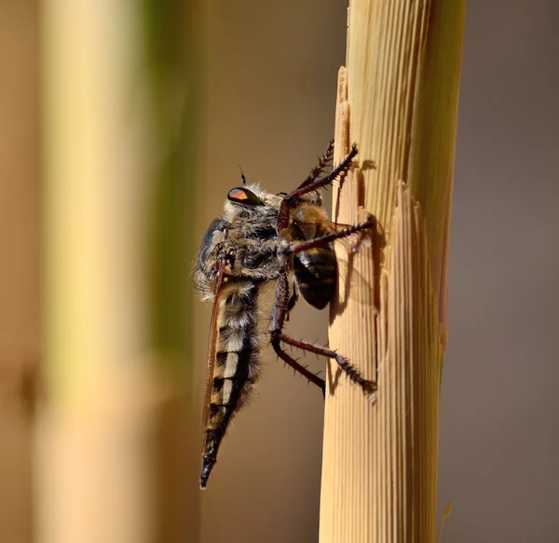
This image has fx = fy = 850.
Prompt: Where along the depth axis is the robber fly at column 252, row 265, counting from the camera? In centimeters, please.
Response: 10.0

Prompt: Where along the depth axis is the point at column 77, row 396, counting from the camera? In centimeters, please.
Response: 10.4

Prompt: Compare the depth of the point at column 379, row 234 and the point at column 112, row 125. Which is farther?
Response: point at column 112, row 125

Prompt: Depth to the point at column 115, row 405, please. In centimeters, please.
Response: 11.0

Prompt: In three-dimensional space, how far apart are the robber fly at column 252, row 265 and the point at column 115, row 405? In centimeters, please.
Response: 2.7

